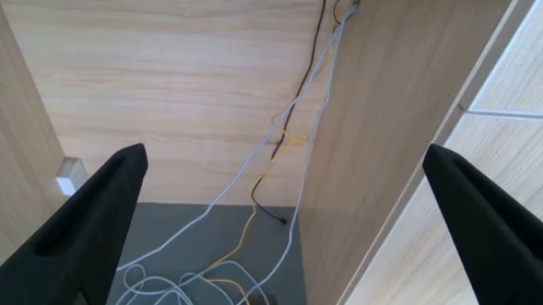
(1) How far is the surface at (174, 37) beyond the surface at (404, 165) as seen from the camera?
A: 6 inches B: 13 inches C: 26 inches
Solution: B
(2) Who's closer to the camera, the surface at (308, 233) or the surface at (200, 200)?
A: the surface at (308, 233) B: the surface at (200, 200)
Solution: A
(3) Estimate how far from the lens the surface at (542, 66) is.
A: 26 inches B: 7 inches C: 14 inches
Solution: C
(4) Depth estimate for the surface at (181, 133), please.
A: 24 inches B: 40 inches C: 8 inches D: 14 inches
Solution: B
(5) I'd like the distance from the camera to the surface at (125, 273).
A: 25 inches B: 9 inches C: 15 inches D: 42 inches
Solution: D
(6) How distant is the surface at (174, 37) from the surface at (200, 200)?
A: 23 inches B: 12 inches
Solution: A
